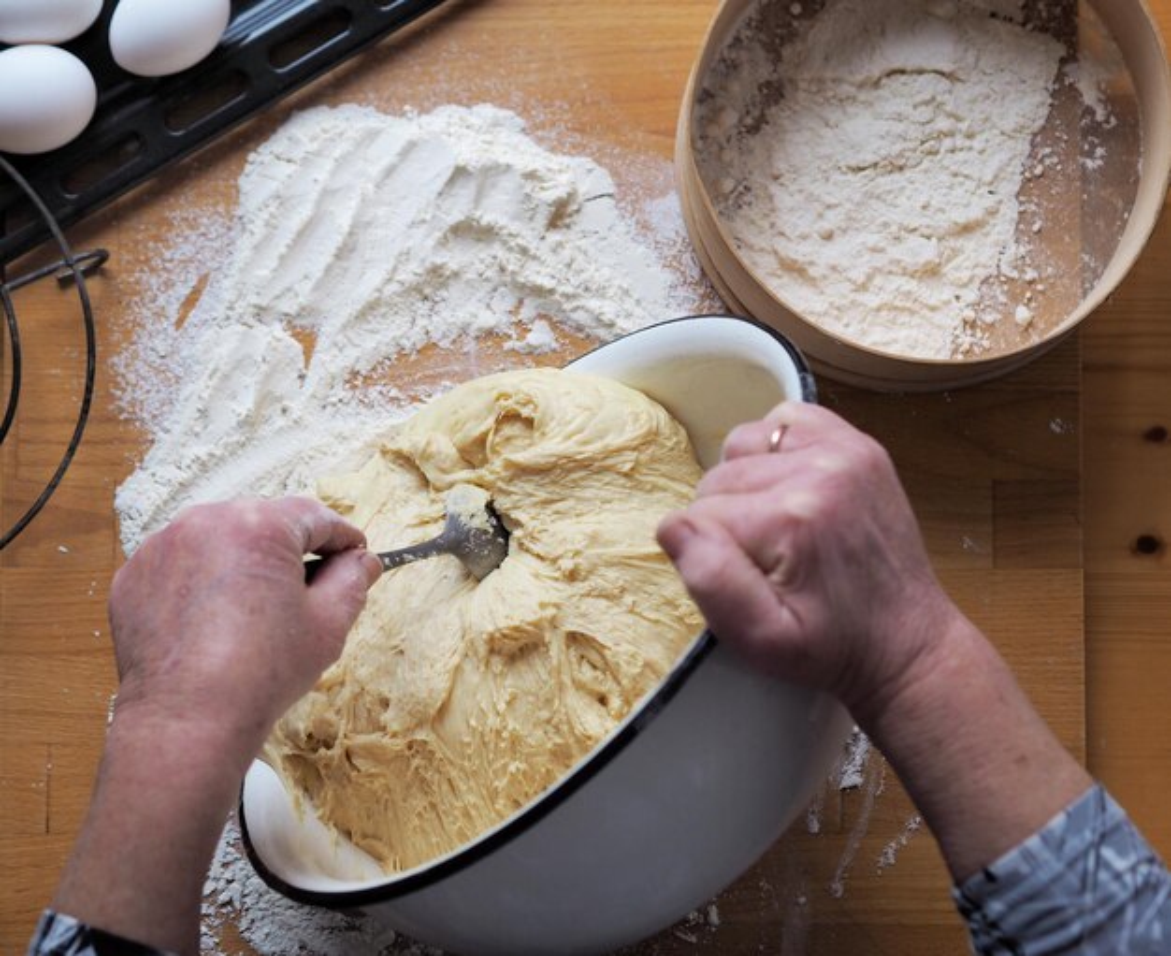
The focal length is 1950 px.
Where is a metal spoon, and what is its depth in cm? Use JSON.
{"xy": [455, 537], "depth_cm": 80.8}
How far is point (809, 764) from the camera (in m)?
0.75
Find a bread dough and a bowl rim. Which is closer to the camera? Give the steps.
Bread dough: pixel (505, 635), depth ≈ 78.3 cm
Bowl rim: pixel (562, 784), depth ≈ 70.7 cm
Compare the depths: 70.7 < 78.3
Closer: bowl rim
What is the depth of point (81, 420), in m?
0.93
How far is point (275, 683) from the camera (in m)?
0.73
